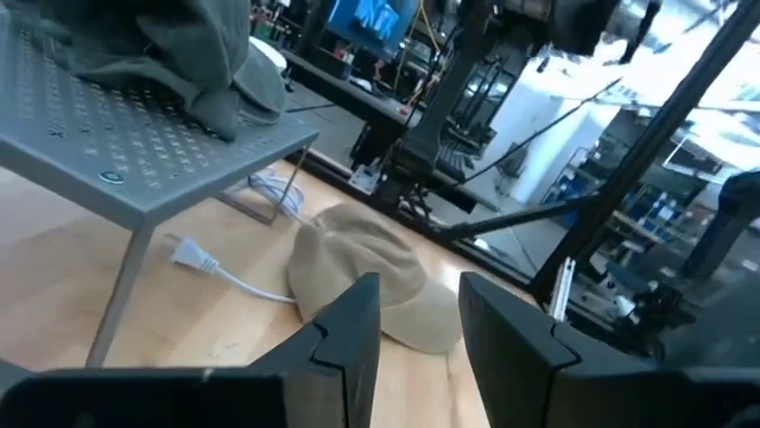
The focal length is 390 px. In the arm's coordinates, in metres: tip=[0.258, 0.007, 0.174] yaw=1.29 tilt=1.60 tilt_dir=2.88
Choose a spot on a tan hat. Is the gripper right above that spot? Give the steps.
Tan hat: pixel (347, 247)
Where the gripper would land: below the image
Offset right in the image ≈ 0.004 m
Offset up in the image ≈ 0.263 m
Image right, in the arm's axes = (cos(yaw), sin(yaw)) = (cos(1.29), sin(1.29)) = (0.277, 0.961)
Image up, in the arm's axes = (-sin(yaw), cos(yaw)) = (-0.961, 0.277)
Move = offset right × image right + offset up × image up = 0.004 × (0.277, 0.961) + 0.263 × (-0.961, 0.277) = (-0.252, 0.077) m
Target = tip + move = (0.258, 0.007) + (-0.252, 0.077) = (0.006, 0.084) m
Distance to move = √((-0.252)² + 0.077²) = 0.264 m
Lined up (within 0.02 m)? 0.264 ≥ 0.02, so no
